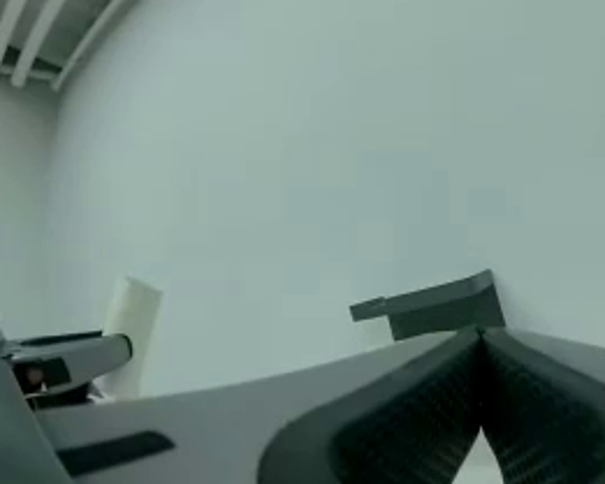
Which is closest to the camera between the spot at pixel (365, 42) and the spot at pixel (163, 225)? The spot at pixel (365, 42).
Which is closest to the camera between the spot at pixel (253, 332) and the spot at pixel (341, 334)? The spot at pixel (341, 334).
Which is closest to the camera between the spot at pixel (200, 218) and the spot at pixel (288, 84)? The spot at pixel (288, 84).
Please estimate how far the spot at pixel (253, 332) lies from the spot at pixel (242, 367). 9.4 cm.
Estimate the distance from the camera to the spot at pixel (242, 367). 81.6 cm.
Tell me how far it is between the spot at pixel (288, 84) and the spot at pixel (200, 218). 39.2 cm.
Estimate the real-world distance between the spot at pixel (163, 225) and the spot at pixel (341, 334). 66.1 cm.
